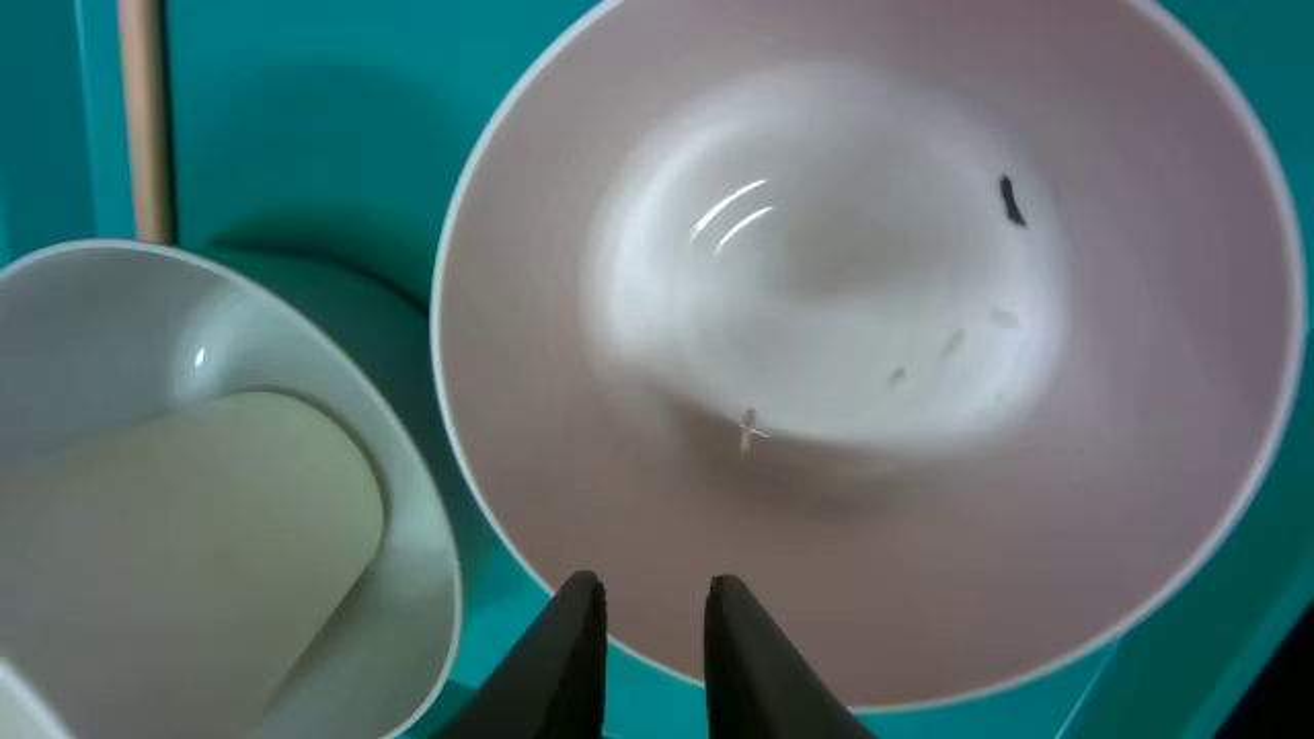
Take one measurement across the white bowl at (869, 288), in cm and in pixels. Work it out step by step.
True span ≈ 12.3 cm
Edges: (436, 354), (1300, 354)
Span in pixels = 1300 − 436 = 864 px
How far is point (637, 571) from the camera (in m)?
0.129
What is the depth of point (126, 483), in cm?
12.3
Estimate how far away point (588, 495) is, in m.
0.133
